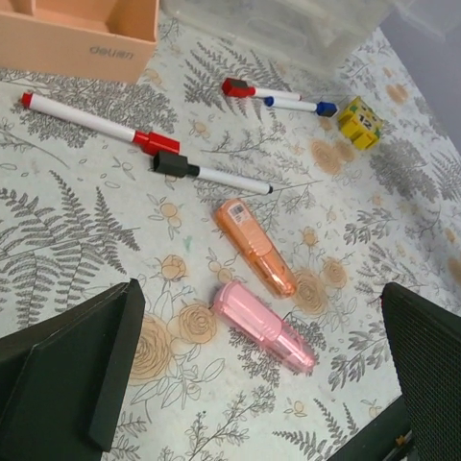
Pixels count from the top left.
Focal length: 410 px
- Suppose a fan blew on the blue-capped marker near 325,109 from the side that faces the centre of the picture. Which way would it get pushed, right or left?
(A) right
(B) left
- A
- After a horizontal flip of the image, would the orange highlighter near 237,221 sit on the right side of the blue-capped marker near 325,109?
(A) yes
(B) no
- A
- If the only one of the blue-capped marker near 325,109 and the orange highlighter near 237,221 left unmoved is the one nearest the lens, is the orange highlighter near 237,221 left unmoved?
(A) no
(B) yes
- B
- If this scene were split into depth-ordered layers for compositing, would the layer for the orange highlighter near 237,221 sit below the layer for the blue-capped marker near 325,109?
(A) no
(B) yes
- A
